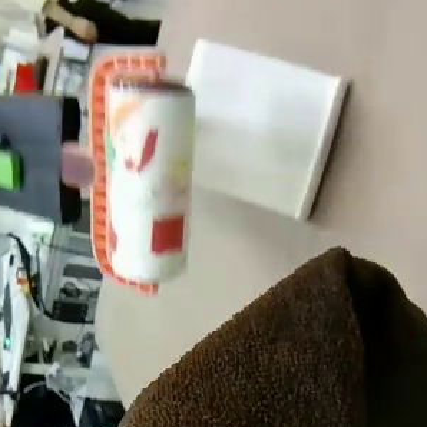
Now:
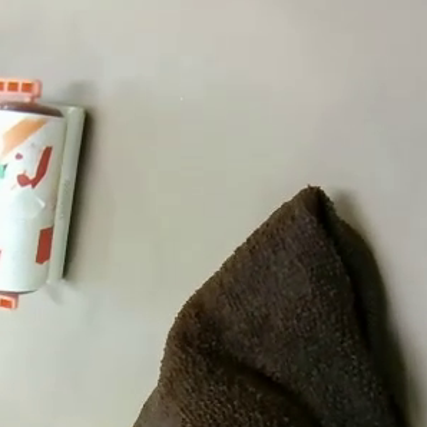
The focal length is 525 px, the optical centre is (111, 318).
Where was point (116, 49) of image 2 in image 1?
[381, 39]
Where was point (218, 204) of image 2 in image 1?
out of view
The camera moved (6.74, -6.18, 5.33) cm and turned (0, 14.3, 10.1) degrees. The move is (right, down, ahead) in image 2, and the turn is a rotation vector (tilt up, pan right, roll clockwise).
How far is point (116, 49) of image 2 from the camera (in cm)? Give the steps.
Match in image 1: (381, 39)
Lens distortion: too large to triangulate
Depth ~ 26.4 cm
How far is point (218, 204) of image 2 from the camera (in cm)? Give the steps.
Match in image 1: out of view, so can't triangulate
Depth ~ 20.9 cm
